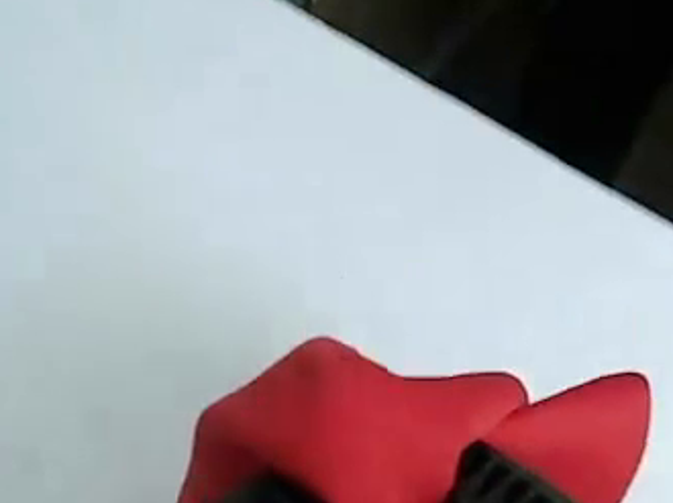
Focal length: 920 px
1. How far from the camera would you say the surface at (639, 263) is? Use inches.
18 inches
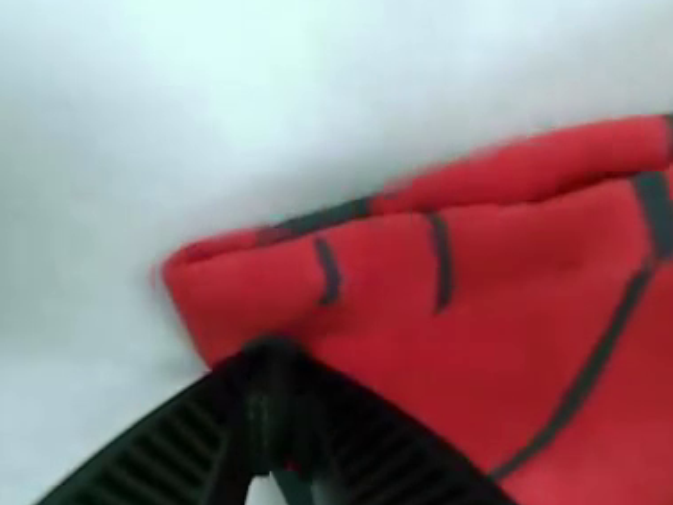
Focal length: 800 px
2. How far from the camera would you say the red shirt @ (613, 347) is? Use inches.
6 inches
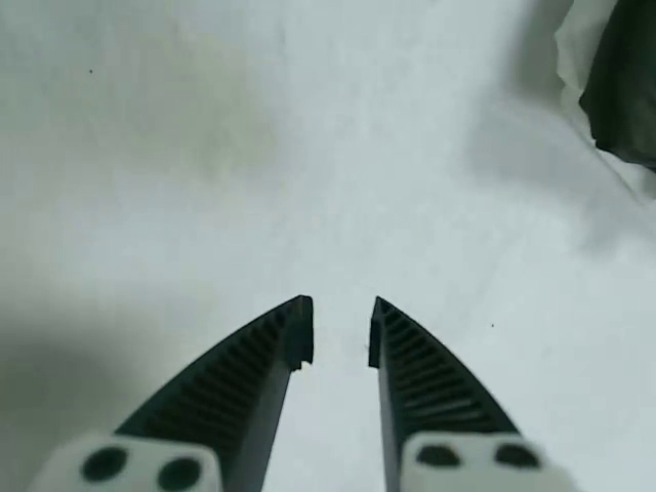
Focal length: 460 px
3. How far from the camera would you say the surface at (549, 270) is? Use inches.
8 inches
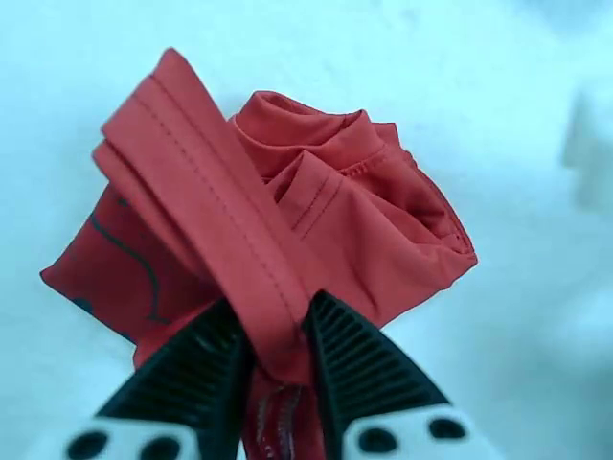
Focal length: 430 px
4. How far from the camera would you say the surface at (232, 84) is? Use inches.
8 inches
